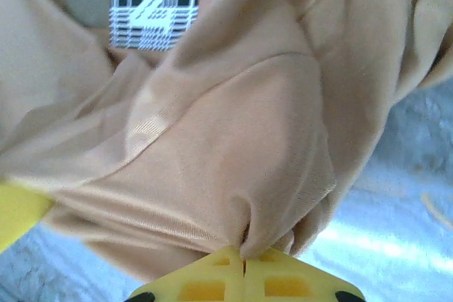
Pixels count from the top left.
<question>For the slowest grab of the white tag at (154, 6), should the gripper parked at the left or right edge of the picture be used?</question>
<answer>Right</answer>
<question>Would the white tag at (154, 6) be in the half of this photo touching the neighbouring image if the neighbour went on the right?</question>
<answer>No</answer>
